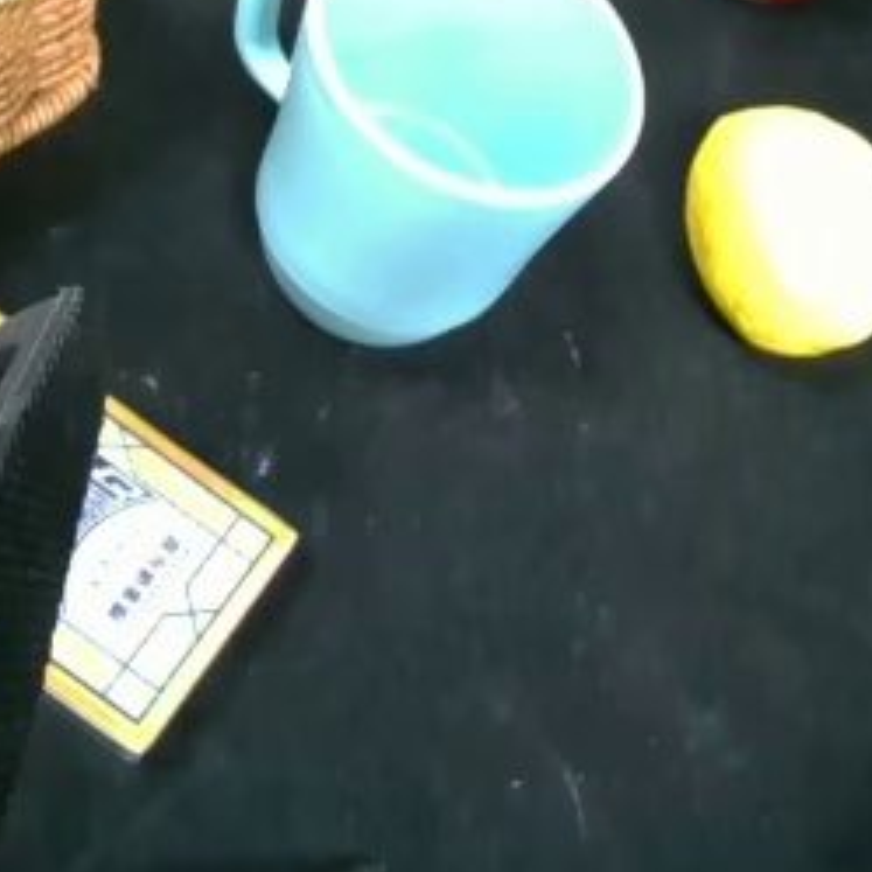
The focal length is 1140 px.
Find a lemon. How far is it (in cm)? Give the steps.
Pixel: (803, 218)
Edge pixels: (762, 111), (840, 347)
Span in the image = sqrt((840 - 762)**2 + (347 - 111)**2) = 249 px
True span ~ 7.4 cm
Distance from the camera = focal length * true span / span in the image = 1140 * 7.4 / 249 = 33.9 cm
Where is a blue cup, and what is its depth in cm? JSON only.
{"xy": [453, 85], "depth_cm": 30.4}
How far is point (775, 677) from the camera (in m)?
0.312
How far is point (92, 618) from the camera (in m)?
0.249
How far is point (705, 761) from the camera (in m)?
0.295
